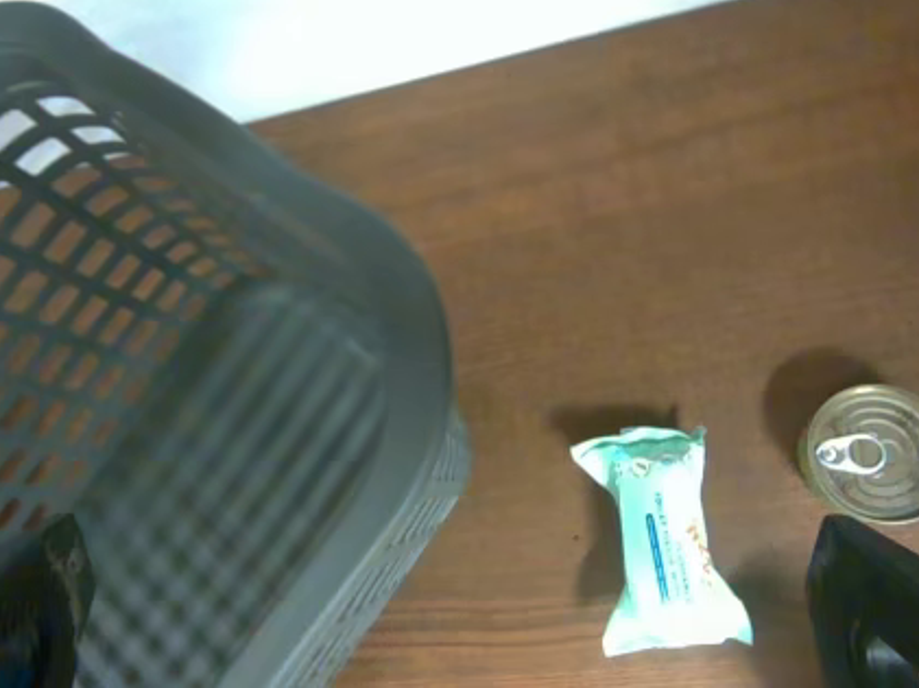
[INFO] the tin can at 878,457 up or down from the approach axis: down
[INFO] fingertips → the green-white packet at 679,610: 35.0 cm
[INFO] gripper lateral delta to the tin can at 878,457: right: 23.5 cm
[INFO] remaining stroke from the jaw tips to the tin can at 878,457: 24.7 cm
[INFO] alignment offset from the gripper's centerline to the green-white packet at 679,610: right: 12.5 cm / down: 25.0 cm
